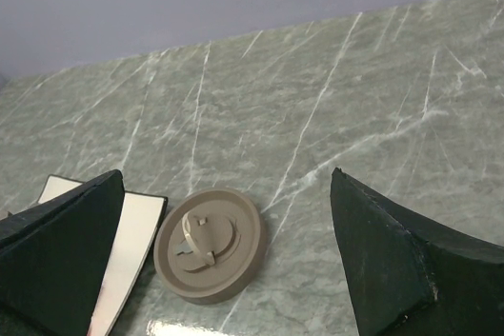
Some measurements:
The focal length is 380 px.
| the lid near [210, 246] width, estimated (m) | 0.110 |
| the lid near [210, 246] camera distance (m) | 0.361 |
